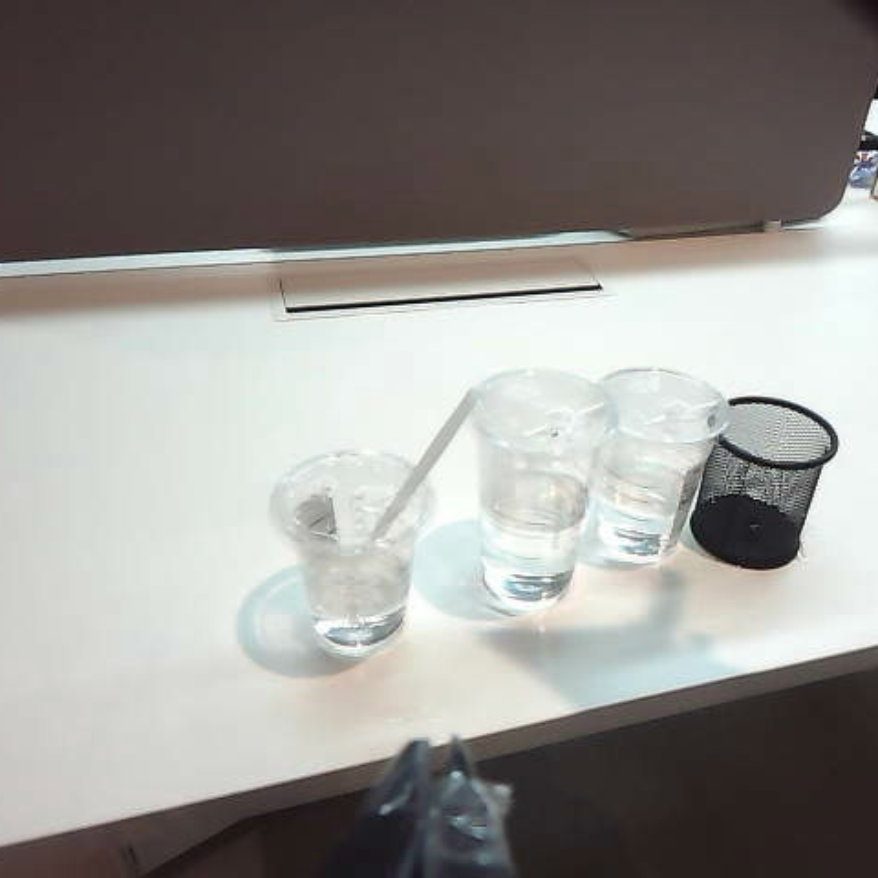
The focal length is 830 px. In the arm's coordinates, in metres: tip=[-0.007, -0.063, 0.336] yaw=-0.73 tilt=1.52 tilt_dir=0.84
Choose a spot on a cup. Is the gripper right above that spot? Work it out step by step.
Cup: at (328, 503)
Where the gripper would land: below the picture
Error right in the picture ≈ -0.102 m
Error up in the picture ≈ 0.350 m
Picture right, in the arm's axes = (cos(yaw), sin(yaw)) = (cos(-0.73), sin(-0.73)) = (0.745, -0.667)
Picture up, in the arm's axes = (-sin(yaw), cos(yaw)) = (0.667, 0.745)
Move = error right * picture right + error up * picture up = -0.102 * (0.745, -0.667) + 0.350 * (0.667, 0.745) = (0.157, 0.329) m
Target = tip + move = (-0.007, -0.063) + (0.157, 0.329) = (0.150, 0.266) m
Distance to move = sqrt(0.157^2 + 0.329^2) = 0.365 m
Lined up (within 0.02 m)? 0.365 >= 0.02, so no
